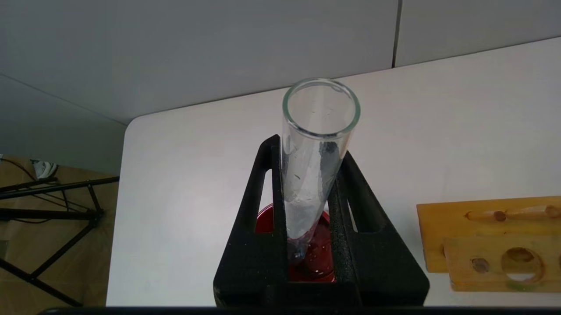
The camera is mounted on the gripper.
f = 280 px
Along the camera's viewing axis, point (189, 291) is 34.1 centimetres out.
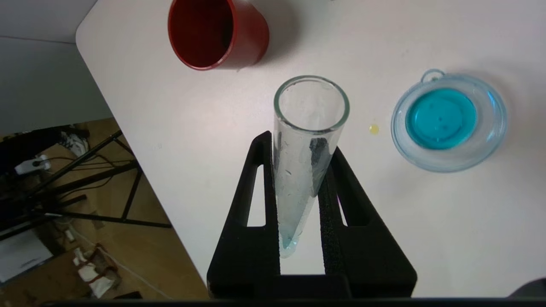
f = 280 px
Along the camera's viewing axis, point (75, 283) is 195.5 centimetres out.
